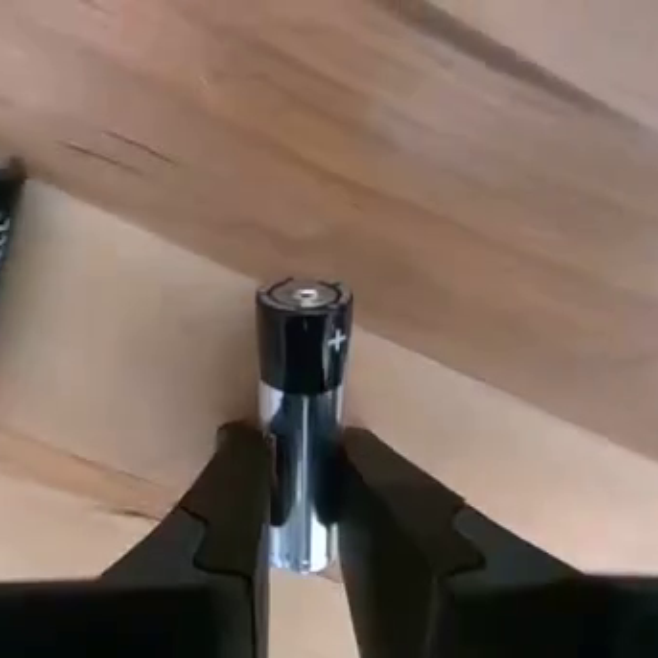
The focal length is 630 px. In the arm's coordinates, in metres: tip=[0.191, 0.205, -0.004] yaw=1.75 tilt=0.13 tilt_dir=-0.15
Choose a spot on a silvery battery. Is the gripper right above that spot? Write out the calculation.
Silvery battery: at (302, 432)
Where the gripper would land: (311, 451)
Error right in the image ≈ -0.002 m
Error up in the image ≈ 0.010 m
Image right, in the arm's axes = (cos(yaw), sin(yaw)) = (cos(1.75), sin(1.75)) = (-0.178, 0.984)
Image up, in the arm's axes = (-sin(yaw), cos(yaw)) = (-0.984, -0.178)
Move = error right × image right + error up × image up = -0.002 × (-0.178, 0.984) + 0.010 × (-0.984, -0.178) = (-0.009, -0.004) m
Target = tip + move = (0.191, 0.205) + (-0.009, -0.004) = (0.182, 0.201) m
Distance to move = √((-0.009)² + (-0.004)²) = 0.010 m
Lined up (within 0.02 m)? 0.010 < 0.02, so yes
